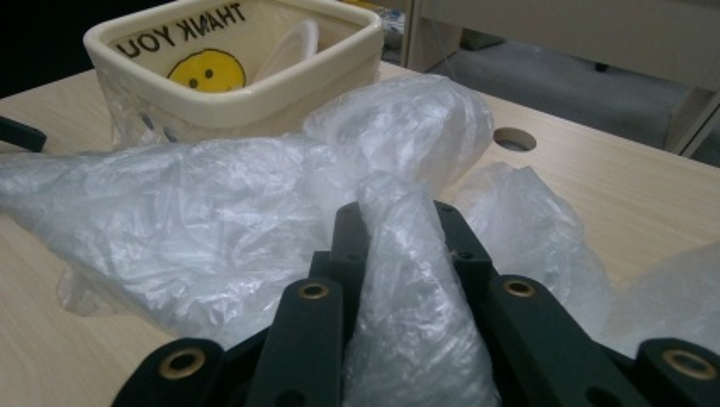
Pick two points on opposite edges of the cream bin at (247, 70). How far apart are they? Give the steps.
Real span: about 18.9 cm
Edge pixels: (99, 79), (379, 54)
Apparent span = sqrt((379 - 99)^2 + (79 - 54)^2) = 281 px
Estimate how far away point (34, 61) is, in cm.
101.2
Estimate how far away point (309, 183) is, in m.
0.15
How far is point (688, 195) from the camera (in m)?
0.36
